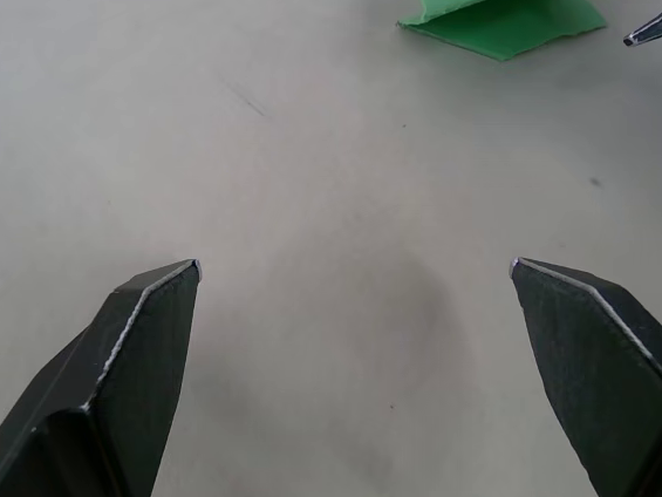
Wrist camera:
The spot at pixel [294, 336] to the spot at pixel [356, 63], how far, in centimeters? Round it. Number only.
11
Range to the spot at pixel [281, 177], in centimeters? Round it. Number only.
15
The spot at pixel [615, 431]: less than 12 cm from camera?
yes
